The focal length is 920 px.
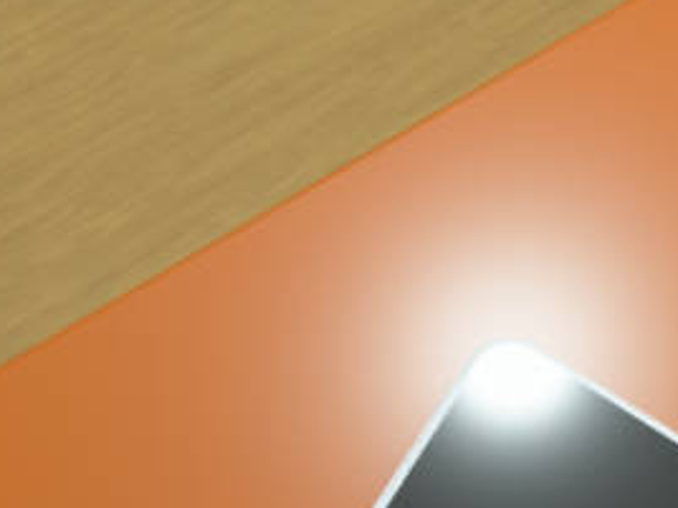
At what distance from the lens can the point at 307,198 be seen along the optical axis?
0.22 metres

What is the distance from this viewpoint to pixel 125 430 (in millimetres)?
203

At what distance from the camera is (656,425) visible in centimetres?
19.4

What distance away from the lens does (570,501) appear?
188 mm

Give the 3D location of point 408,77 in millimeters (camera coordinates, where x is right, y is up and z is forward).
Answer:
(74, 185, 968)

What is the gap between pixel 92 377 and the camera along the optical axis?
207 millimetres

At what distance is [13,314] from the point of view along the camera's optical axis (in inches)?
34.67

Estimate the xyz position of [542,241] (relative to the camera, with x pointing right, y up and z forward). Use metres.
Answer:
(0.049, 0.003, 0.218)

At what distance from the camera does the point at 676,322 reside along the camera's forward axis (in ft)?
0.69

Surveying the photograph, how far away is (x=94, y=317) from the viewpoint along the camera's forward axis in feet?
0.69

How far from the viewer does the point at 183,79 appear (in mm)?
968
